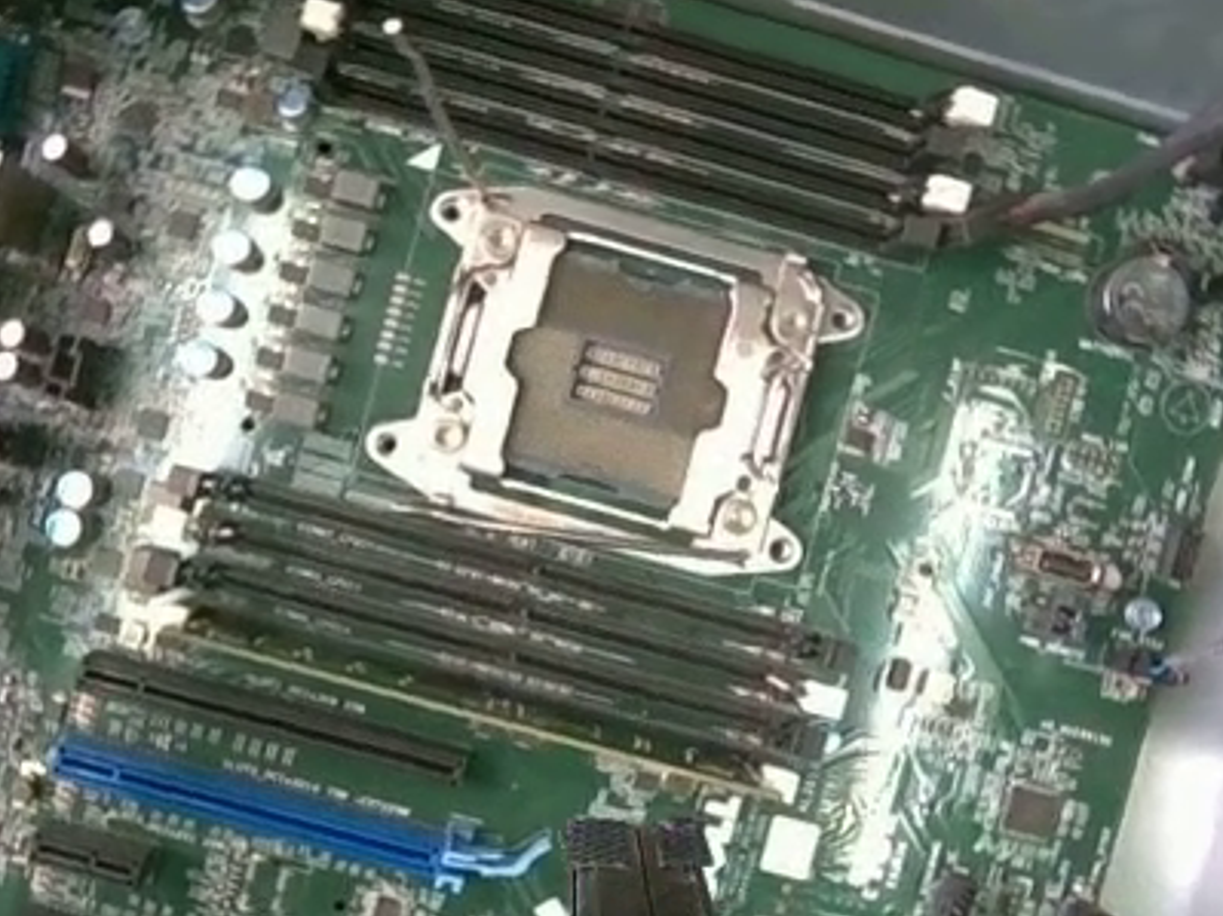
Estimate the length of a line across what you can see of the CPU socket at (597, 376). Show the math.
Physical span ≈ 8.4 cm
Endpoints: (439, 336), (795, 427)
Span in pixels = sqrt((795 - 439)^2 + (427 - 336)^2) = 367 px
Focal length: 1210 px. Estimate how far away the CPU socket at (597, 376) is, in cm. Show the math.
Depth = focal length * physical span / span in pixels = 1210 * 8.4 / 367 = 27.7 cm
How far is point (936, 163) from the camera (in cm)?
26.8
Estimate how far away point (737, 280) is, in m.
0.28
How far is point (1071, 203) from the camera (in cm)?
24.4
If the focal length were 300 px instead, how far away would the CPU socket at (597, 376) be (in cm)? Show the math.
Depth = focal length * physical span / span in pixels = 300 * 8.4 / 367 = 6.9 cm
